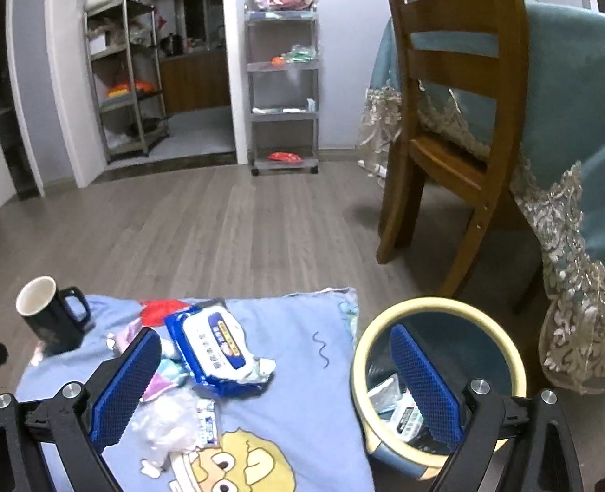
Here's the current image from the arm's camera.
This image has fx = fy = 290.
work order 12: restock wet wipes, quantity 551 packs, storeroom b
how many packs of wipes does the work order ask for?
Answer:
551 packs
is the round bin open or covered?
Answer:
open, with some trash inside
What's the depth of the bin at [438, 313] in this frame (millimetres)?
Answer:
403
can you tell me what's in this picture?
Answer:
a two-sided gripper with blue pads is over a light blue cloth with a cartoon face, a pack of wipes and some plastic wrappers, with a black mug, a round bin, a wooden chair and a draped table around it.
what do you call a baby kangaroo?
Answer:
a baby kangaroo is called a joey.
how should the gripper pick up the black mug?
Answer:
by the handle or rim, gently
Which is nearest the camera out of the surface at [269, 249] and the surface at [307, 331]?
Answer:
surface at [307, 331]
